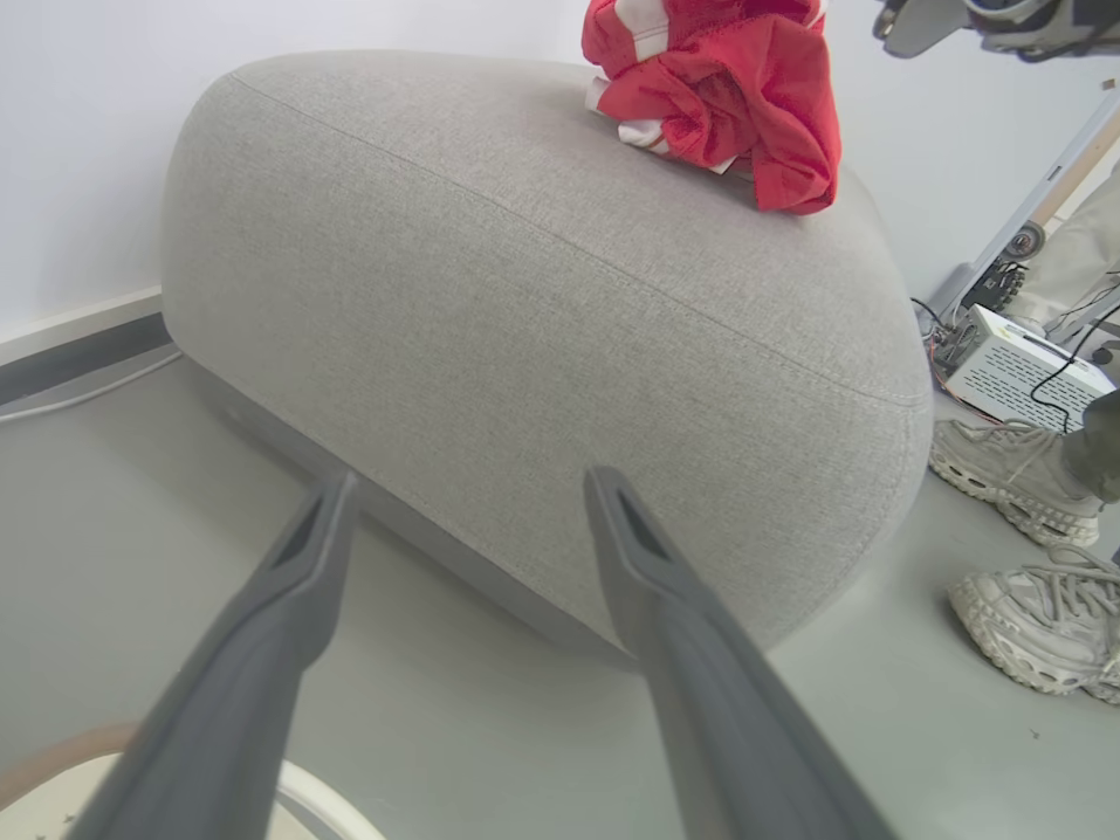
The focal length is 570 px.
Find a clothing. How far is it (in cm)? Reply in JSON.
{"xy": [716, 95], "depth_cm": 34.3}
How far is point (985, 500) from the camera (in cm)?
94.3
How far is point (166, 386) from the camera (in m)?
0.612
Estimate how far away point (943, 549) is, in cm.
81.5
